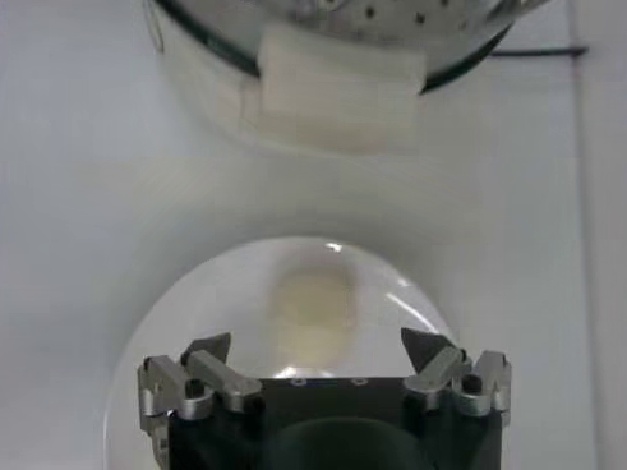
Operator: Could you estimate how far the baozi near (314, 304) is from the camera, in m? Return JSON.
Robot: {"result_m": 0.393}
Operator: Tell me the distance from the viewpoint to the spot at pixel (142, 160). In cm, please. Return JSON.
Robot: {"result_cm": 38.2}
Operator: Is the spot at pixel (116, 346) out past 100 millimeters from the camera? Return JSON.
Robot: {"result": true}
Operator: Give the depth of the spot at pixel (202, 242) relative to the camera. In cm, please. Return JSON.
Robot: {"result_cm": 38.3}
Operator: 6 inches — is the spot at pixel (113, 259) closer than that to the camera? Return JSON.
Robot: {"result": false}
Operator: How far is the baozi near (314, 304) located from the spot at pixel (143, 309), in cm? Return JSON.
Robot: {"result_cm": 15.3}
